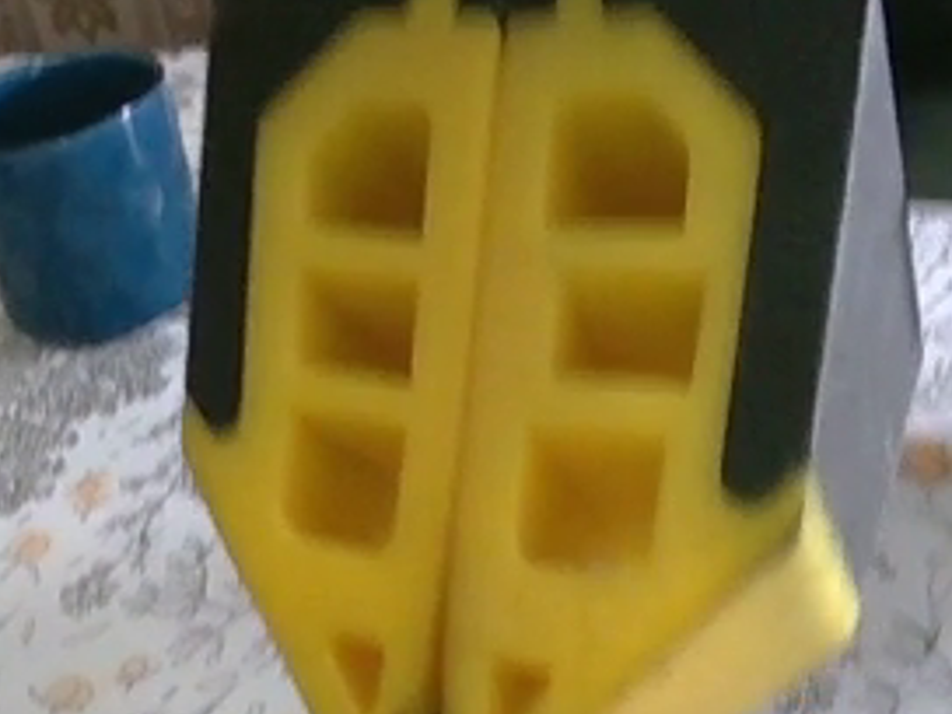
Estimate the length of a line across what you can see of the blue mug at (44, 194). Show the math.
Actual span: about 11.3 cm
Edge pixels: (3, 71), (93, 340)
Span in the image = sqrt((93 - 3)^2 + (340 - 71)^2) = 284 px
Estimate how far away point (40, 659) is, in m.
0.385
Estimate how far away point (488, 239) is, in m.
0.101
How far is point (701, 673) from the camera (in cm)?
9.7
